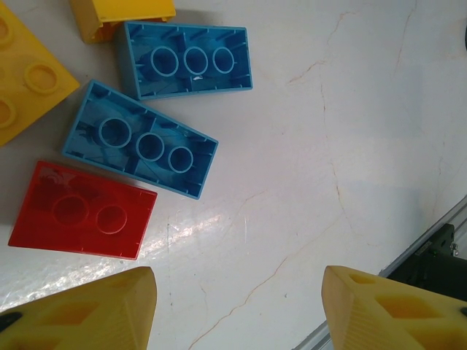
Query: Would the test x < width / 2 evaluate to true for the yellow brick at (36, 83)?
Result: Yes
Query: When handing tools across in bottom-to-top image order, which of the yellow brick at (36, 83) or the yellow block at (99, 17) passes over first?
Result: The yellow brick
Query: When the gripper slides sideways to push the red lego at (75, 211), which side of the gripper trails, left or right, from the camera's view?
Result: Right
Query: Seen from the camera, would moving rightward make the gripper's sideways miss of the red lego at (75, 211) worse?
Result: Yes
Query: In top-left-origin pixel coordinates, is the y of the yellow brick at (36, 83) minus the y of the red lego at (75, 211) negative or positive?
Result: Negative
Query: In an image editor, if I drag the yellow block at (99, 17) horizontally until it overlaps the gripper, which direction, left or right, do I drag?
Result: Right
